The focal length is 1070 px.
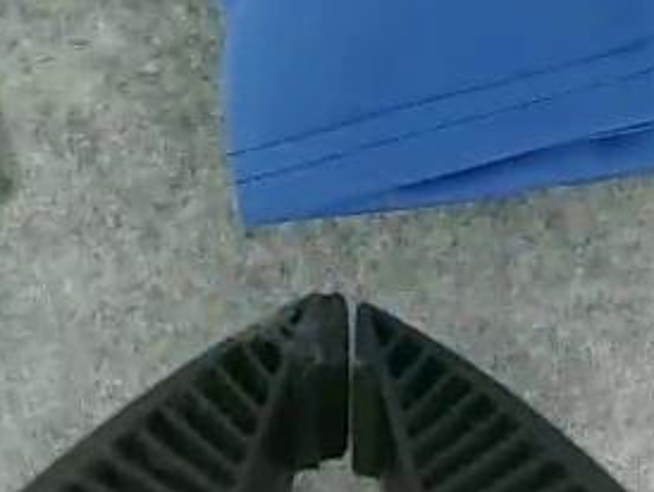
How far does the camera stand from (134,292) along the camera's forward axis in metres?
0.28

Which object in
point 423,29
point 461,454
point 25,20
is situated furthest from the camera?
point 25,20

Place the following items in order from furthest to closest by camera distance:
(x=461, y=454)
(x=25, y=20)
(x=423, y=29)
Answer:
(x=25, y=20), (x=423, y=29), (x=461, y=454)

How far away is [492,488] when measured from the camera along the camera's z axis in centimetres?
10.0

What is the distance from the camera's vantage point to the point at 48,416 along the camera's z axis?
28.5cm

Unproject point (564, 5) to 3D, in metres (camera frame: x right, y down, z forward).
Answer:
(0.053, -0.053, 0.232)

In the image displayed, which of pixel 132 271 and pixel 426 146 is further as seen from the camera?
pixel 132 271

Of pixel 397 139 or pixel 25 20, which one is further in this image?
pixel 25 20

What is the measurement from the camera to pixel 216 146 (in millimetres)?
274

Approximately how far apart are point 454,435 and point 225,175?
0.572 ft

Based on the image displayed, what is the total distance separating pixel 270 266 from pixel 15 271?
6.3cm

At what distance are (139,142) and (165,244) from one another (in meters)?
0.03

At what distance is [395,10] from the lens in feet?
0.76

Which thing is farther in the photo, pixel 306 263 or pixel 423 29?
pixel 306 263

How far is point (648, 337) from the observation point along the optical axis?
0.28 meters

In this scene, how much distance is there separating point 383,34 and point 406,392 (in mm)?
131

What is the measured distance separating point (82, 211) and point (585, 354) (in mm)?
134

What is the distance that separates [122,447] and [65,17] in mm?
185

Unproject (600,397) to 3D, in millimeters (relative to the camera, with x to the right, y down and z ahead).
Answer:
(72, 40, 282)

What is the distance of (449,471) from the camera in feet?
0.34

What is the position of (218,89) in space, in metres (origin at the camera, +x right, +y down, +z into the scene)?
(-0.027, -0.039, 0.271)

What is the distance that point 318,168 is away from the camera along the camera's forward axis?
0.769ft

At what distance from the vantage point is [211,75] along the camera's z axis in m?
0.27
